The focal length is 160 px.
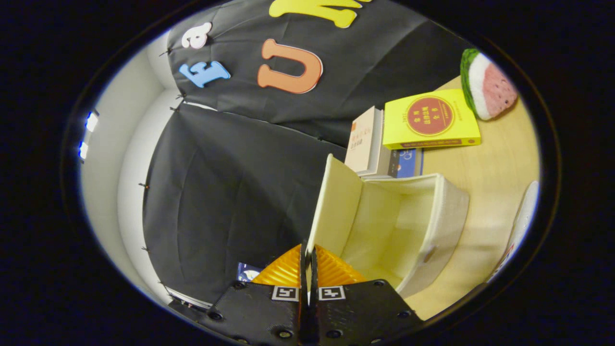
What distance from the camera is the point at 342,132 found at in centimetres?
83.3

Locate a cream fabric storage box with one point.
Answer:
[447, 216]

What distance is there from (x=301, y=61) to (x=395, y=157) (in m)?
0.549

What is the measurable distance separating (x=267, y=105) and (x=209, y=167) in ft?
1.820

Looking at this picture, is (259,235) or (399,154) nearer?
(399,154)

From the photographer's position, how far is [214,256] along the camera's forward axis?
72.4cm

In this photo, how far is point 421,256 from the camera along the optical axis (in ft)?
0.432

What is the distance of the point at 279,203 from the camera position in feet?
2.835

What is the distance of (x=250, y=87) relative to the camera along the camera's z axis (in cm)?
65.5

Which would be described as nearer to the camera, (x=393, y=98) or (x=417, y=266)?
(x=417, y=266)

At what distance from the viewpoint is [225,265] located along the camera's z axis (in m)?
0.730

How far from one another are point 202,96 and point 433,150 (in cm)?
137.6

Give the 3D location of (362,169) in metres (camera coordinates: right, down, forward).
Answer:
(0.151, -0.025, 0.444)

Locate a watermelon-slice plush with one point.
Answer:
(488, 86)

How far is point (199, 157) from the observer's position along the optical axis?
30.94 inches

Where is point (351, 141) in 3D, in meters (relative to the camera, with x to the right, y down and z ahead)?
(0.157, -0.163, 0.589)

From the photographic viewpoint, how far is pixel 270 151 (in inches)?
34.51

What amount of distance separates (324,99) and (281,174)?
51.9 cm

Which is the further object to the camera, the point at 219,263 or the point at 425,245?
the point at 219,263
